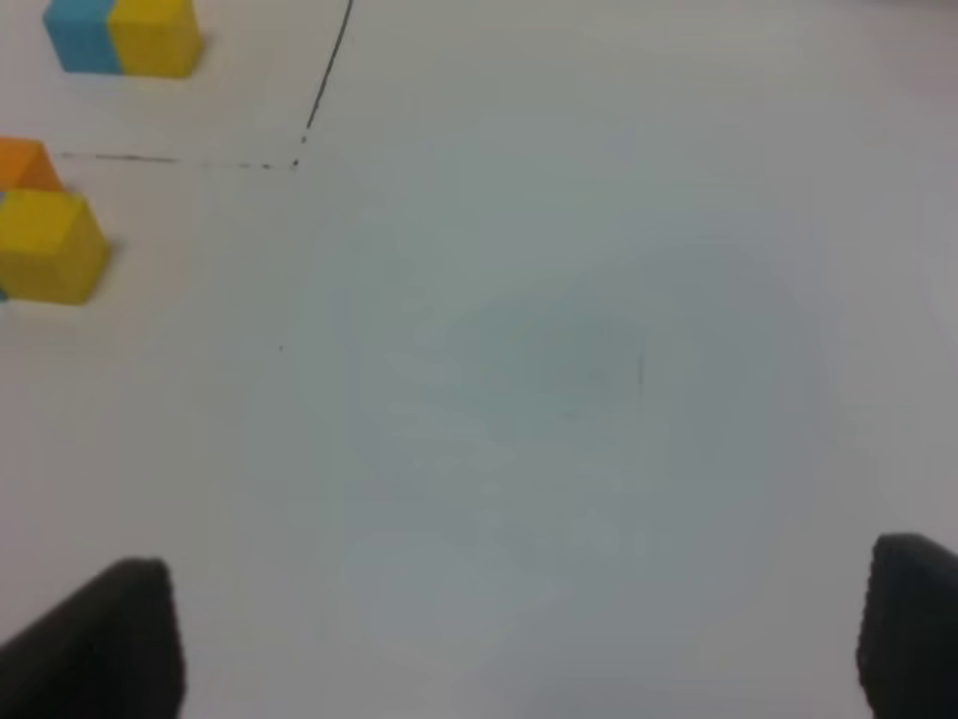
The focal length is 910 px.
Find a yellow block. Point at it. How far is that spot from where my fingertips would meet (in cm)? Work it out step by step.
Where the fingertips would meet: at (501, 587), depth ≈ 12.0 cm
Yellow block: at (48, 247), depth ≈ 45.6 cm
Forward = object depth - fingertip depth = 45.6 - 12.0 = 33.6 cm
Right of the fingertips ≈ -21.7 cm
Down from the fingertips ≈ -8.6 cm
Distance = √(forward² + right² + down²) = √(33.6² + (-21.7)² + (-8.6)²) = 40.9 cm
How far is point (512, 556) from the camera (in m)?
0.40
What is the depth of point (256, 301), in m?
0.49
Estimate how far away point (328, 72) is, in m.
0.61
